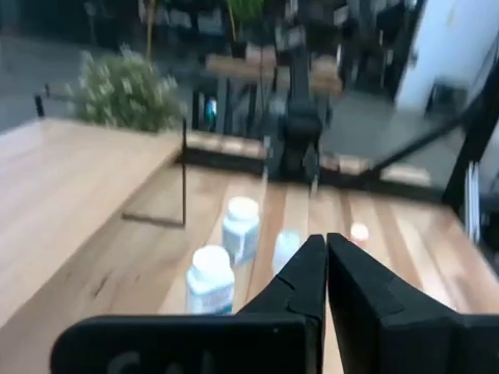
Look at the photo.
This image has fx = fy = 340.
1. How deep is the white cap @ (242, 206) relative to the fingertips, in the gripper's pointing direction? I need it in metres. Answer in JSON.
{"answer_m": 0.339}
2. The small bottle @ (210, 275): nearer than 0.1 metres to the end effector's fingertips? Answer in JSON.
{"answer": false}
